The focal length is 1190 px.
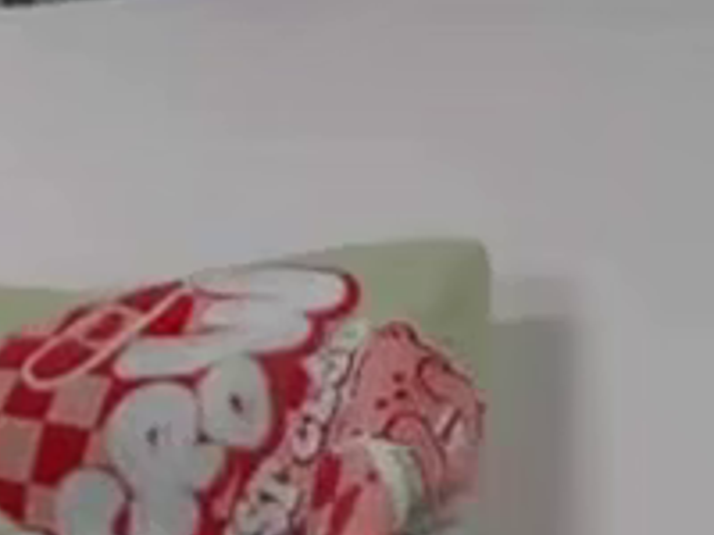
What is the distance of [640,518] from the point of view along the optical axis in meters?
0.231

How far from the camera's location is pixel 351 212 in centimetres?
36.0

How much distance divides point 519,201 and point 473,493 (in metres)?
0.118

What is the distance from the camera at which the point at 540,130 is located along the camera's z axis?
1.219 feet

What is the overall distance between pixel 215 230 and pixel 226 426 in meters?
0.141

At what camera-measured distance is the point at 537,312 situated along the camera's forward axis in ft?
0.969

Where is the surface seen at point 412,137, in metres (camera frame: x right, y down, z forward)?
(0.018, -0.042, 0.391)

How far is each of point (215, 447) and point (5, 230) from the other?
192mm

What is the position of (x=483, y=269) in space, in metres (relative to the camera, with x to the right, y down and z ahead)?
(0.029, 0.001, 0.276)

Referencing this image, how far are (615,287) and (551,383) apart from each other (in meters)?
0.039

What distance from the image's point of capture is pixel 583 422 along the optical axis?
25.8cm

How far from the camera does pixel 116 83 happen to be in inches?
19.58

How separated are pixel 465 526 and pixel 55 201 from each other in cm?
23.0

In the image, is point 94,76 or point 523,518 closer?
point 523,518

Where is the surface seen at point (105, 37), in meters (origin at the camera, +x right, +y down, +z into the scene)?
(-0.117, -0.106, 0.548)

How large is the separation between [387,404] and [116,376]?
58 mm

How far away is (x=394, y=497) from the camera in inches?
9.21

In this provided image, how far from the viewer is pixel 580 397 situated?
0.869ft

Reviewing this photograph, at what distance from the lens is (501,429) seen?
26.2cm
